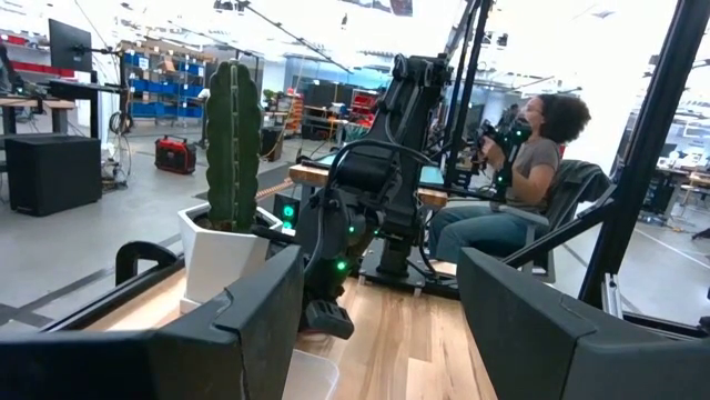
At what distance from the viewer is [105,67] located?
3805 mm

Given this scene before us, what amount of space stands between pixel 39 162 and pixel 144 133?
3.05 m

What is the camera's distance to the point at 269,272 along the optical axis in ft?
0.28

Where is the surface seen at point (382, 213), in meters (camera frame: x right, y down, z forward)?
(0.028, 0.013, 0.404)

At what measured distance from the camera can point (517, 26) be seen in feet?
14.82

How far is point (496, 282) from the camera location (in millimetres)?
83

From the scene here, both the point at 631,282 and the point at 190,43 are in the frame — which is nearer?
the point at 631,282

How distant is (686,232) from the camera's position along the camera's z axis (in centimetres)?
463.2

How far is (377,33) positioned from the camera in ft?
16.25

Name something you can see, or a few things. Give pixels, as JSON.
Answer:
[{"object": "person", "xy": [521, 167]}]

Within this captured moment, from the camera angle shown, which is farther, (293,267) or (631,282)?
(631,282)

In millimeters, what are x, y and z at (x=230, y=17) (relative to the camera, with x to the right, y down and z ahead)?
(-1838, -2669, 5141)

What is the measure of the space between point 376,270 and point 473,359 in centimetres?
24.7

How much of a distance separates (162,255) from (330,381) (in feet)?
1.21

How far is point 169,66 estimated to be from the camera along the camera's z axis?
4919 mm

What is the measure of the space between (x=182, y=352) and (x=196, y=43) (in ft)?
20.21

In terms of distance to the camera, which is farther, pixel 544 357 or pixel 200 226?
pixel 200 226

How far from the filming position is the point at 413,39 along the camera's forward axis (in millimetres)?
4905
